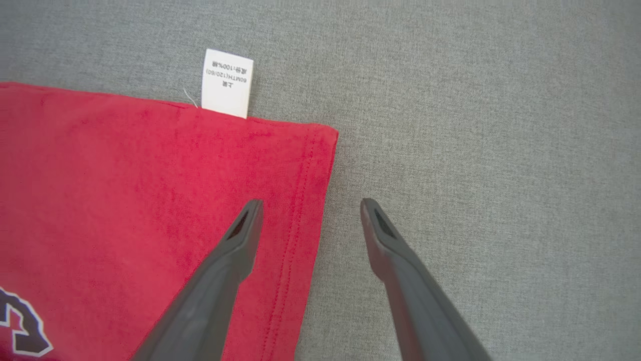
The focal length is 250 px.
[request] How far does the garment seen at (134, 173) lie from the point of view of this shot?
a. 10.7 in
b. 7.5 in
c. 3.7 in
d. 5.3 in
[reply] d.
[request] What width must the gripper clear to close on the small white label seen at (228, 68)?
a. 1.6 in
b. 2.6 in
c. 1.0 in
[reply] c.
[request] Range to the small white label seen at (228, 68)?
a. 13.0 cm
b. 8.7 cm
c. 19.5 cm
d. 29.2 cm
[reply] a.
